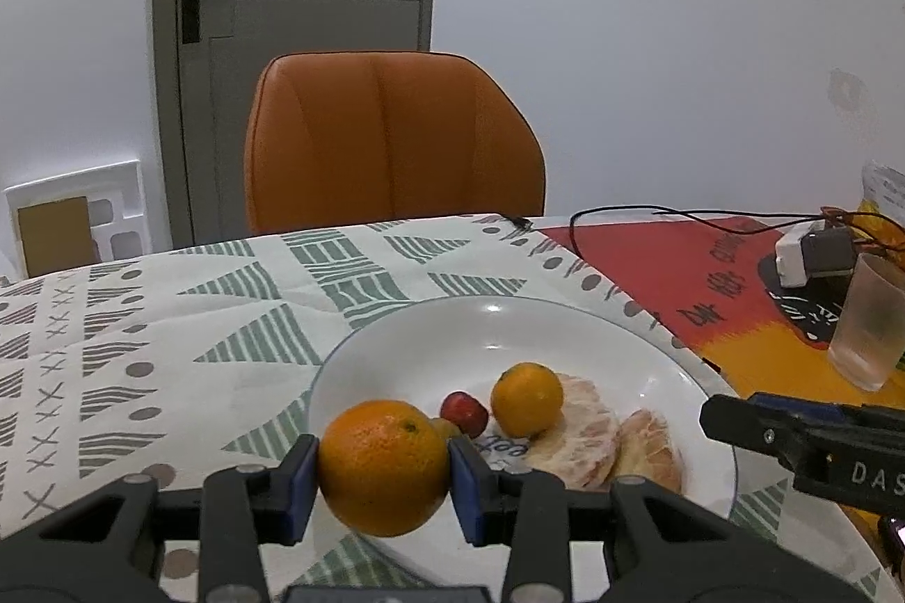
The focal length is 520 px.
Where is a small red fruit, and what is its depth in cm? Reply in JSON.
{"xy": [462, 410], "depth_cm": 24.5}
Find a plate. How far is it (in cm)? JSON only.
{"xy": [427, 350], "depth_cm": 28.8}
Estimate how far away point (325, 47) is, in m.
1.449
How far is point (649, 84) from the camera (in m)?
0.842
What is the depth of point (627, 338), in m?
0.283
